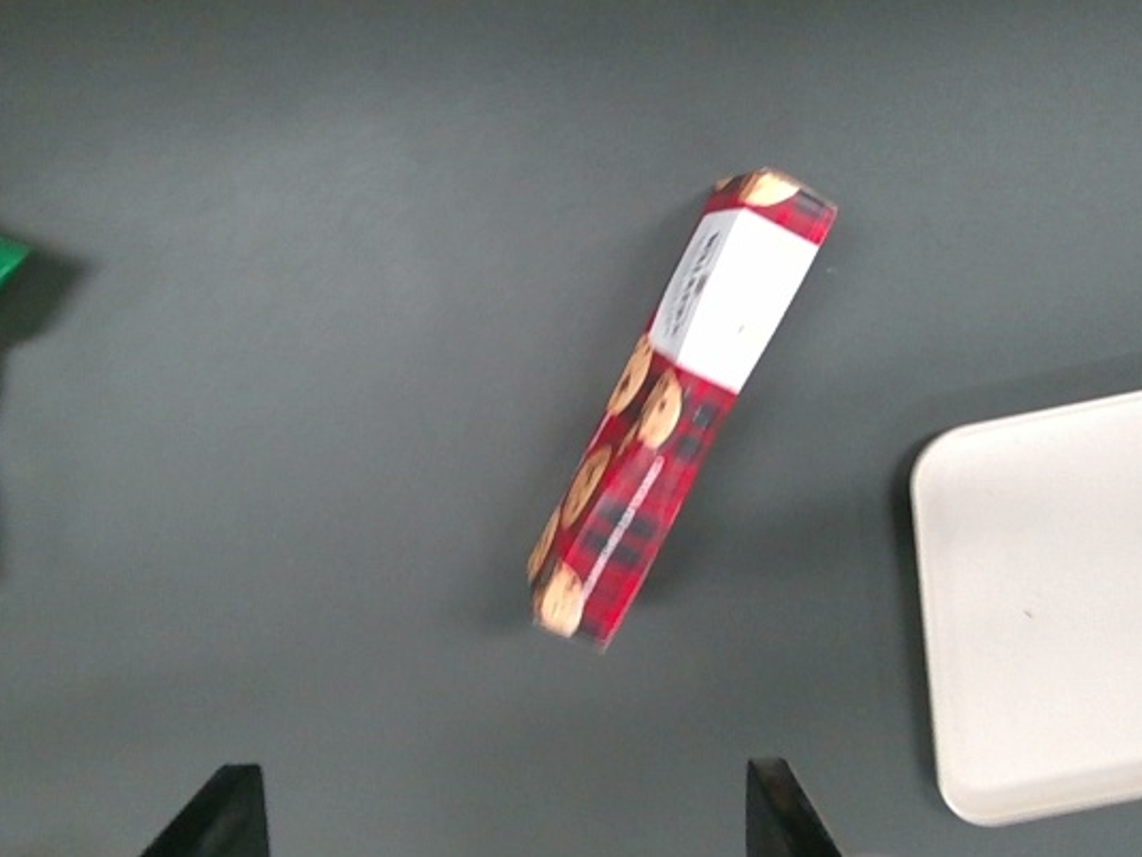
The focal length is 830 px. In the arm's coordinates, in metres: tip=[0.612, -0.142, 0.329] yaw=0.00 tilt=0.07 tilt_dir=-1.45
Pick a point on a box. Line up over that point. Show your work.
Box: pixel (680, 403)
Where the gripper would land: (529, 459)
Error right in the picture ≈ 0.071 m
Error up in the picture ≈ 0.042 m
Picture right, in the arm's axes = (cos(yaw), sin(yaw)) = (cos(0.00), sin(0.00)) = (1.000, 0.000)
Picture up, in the arm's axes = (-sin(yaw), cos(yaw)) = (0.000, 1.000)
Move = error right × picture right + error up × picture up = 0.071 × (1.000, 0.000) + 0.042 × (0.000, 1.000) = (0.071, 0.042) m
Goal = tip + move = (0.612, -0.142) + (0.071, 0.042) = (0.683, -0.100) m
Length of the move = √(0.071² + 0.042²) = 0.082 m
Already lined up (within 0.02 m)? 0.082 ≥ 0.02, so no
